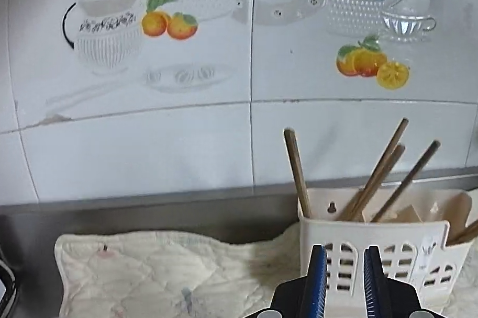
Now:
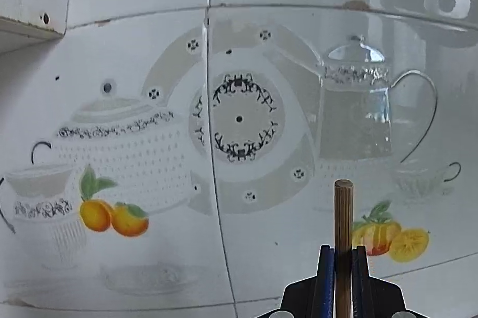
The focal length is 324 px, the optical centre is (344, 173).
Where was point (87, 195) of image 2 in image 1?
[151, 8]
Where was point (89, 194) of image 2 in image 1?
[153, 7]
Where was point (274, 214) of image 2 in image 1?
[293, 29]
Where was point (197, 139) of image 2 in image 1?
out of view
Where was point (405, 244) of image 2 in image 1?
[389, 74]
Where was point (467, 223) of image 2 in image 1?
[441, 71]
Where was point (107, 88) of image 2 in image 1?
out of view
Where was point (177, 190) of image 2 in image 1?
[224, 5]
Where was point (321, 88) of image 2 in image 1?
out of view
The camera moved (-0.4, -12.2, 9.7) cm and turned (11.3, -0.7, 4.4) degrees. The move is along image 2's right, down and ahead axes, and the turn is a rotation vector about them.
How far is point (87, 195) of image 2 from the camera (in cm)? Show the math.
Match in image 1: (151, 8)
Lens distortion: too large to triangulate
Depth by eye ≈ 19.9 cm
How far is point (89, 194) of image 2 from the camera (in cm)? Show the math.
Match in image 1: (153, 7)
Lens distortion: too large to triangulate
Depth by eye ≈ 19.9 cm
